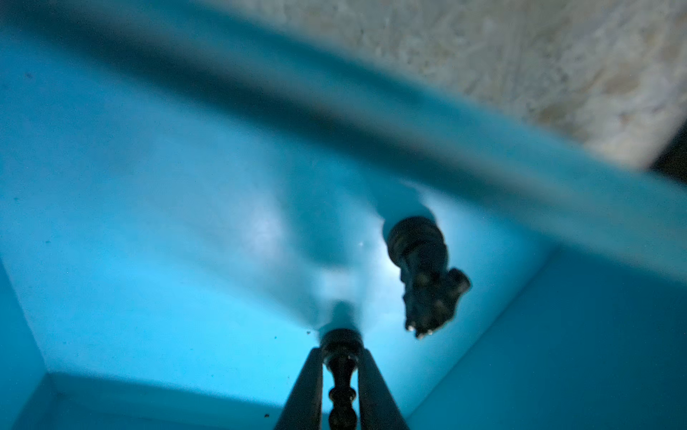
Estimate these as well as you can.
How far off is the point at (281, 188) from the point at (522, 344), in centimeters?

9.7 cm.

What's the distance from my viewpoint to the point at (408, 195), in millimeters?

74 mm.

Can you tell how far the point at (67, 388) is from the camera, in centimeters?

12.2 cm.

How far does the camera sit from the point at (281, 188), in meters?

0.073 m.

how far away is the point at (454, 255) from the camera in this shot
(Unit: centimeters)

8.3 cm.

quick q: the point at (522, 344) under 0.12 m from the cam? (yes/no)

Yes.

